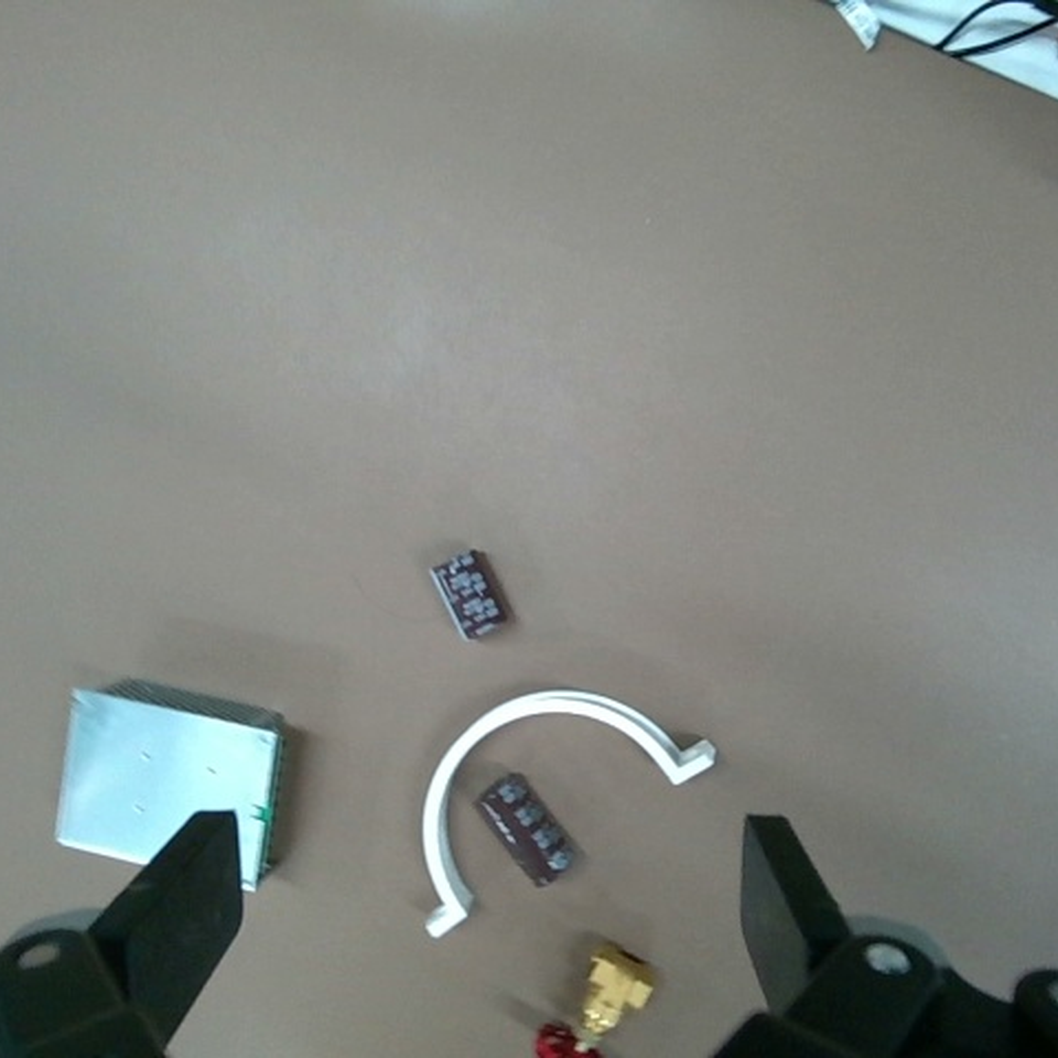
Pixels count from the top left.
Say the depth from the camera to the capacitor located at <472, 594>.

Estimated at 48.7cm.

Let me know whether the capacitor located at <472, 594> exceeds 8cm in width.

nope

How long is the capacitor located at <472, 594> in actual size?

About 5.0cm.

